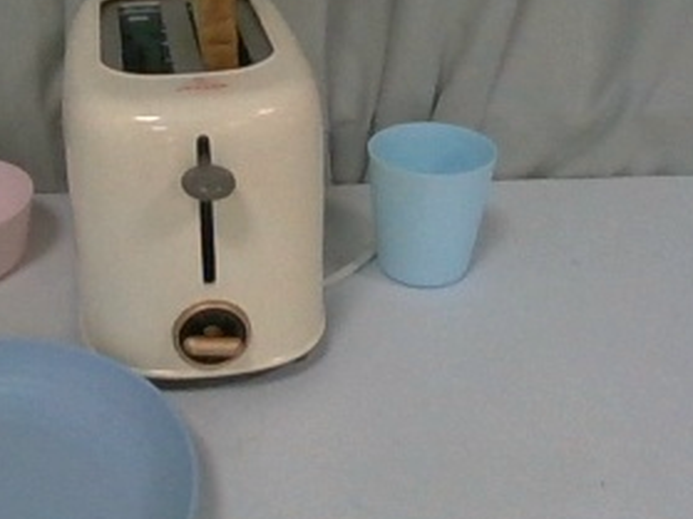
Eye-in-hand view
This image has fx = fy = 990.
Which of the point at (x=493, y=75) or the point at (x=212, y=234) is the shorter distance from the camera?
A: the point at (x=212, y=234) B: the point at (x=493, y=75)
A: the point at (x=212, y=234)
From where this photo was taken, how far away is the blue plate @ (x=48, y=512)?
A: 0.759 metres B: 0.438 metres
B: 0.438 metres
does the point at (x=679, y=60) exceed 1 metre in distance from the camera
A: No B: Yes
A: No
From where the camera sits, does the point at (x=199, y=314) lie nearer than the point at (x=654, y=58)?
A: No B: Yes
B: Yes
How far is the point at (x=212, y=234) to the blue plate @ (x=48, y=512)?
A: 0.150 metres B: 0.210 metres C: 0.296 metres D: 0.106 metres
A: 0.150 metres
What's the 3D distance the point at (x=199, y=314) to the point at (x=358, y=505)?
A: 0.259 metres B: 0.026 metres C: 0.056 metres D: 0.120 metres
D: 0.120 metres
